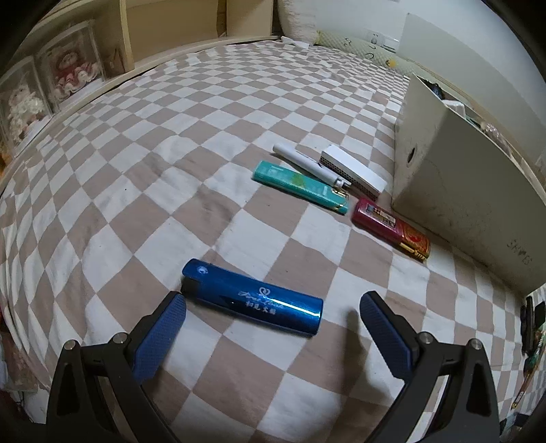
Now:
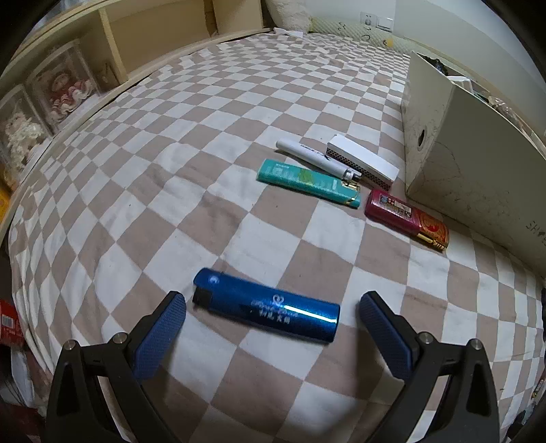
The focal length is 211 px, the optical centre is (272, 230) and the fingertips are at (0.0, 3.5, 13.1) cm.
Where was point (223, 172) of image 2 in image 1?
[220, 168]
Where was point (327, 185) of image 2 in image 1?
[318, 190]
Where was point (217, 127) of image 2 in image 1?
[217, 126]
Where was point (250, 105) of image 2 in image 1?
[251, 108]
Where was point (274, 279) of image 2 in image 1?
[261, 272]
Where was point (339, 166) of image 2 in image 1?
[330, 174]
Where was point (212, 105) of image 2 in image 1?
[214, 104]
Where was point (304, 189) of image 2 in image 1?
[296, 192]
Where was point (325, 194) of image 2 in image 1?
[315, 199]
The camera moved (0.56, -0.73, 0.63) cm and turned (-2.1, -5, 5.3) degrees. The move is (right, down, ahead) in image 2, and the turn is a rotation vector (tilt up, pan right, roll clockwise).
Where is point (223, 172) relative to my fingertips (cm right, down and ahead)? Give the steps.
Match in image 1: (220, 168)
Lens distortion: too large to triangulate
Depth ≈ 15.7 cm
Right of the camera ≈ -3.8 cm
Down from the camera ≈ -4.6 cm
From the fingertips = (right, down, depth) − fingertips = (-3.8, -4.6, 15.7) − (0.0, 3.5, 13.1) = (-3.8, -8.1, 2.6) cm
Between the fingers? no
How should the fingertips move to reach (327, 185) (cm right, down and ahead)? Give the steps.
Match in image 1: (318, 190)
Lens distortion: small
Without the rotation = (318, 190) rotated by (2.1, 5, -5.3) degrees = (334, 176)
Shift in y = 176 − 185 = -9 px, too small to triangulate
Depth ≈ 14.1 cm
Right of the camera ≈ 3.8 cm
Down from the camera ≈ -3.2 cm
From the fingertips = (right, down, depth) − fingertips = (3.8, -3.2, 14.1) − (0.0, 3.5, 13.1) = (3.8, -6.7, 1.0) cm
Between the fingers? no
